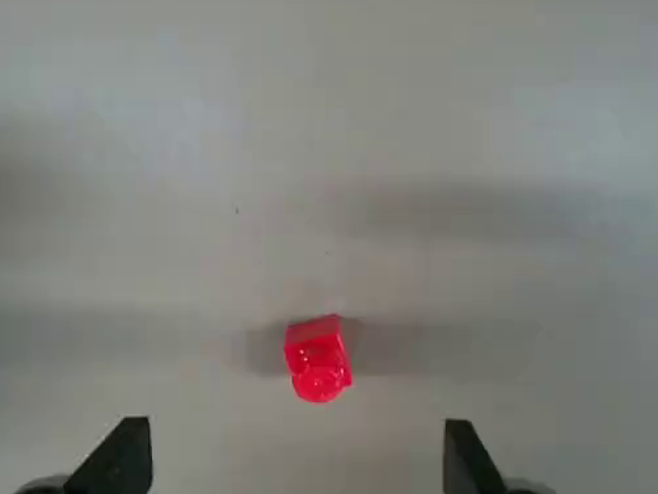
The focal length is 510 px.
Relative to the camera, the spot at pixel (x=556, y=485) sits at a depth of 32.7 centimetres.
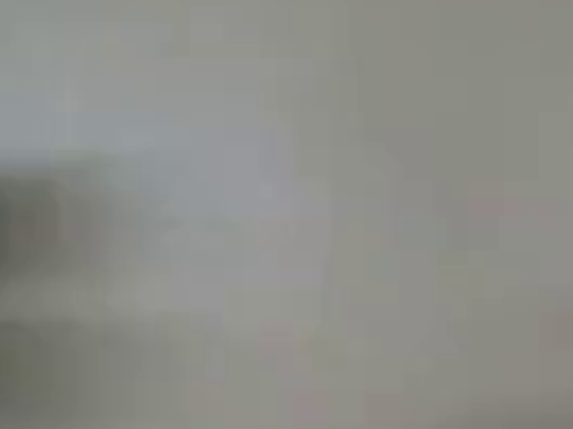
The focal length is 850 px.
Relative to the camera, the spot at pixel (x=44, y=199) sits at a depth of 61.9 centimetres.
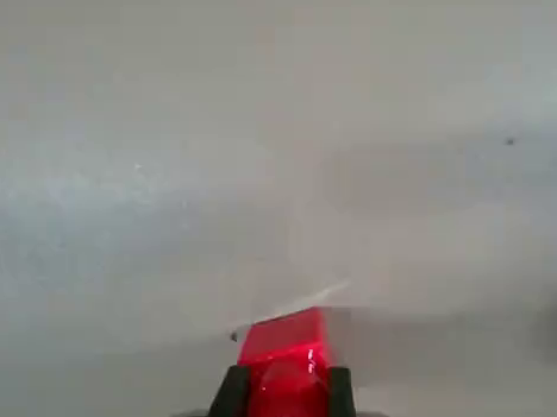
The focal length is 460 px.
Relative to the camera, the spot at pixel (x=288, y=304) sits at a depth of 19.5 centimetres.
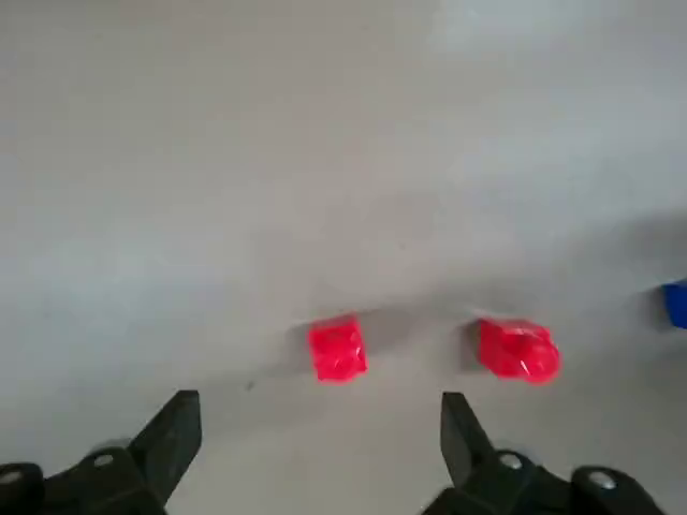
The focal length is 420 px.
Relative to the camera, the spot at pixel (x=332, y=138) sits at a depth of 29.3 centimetres.
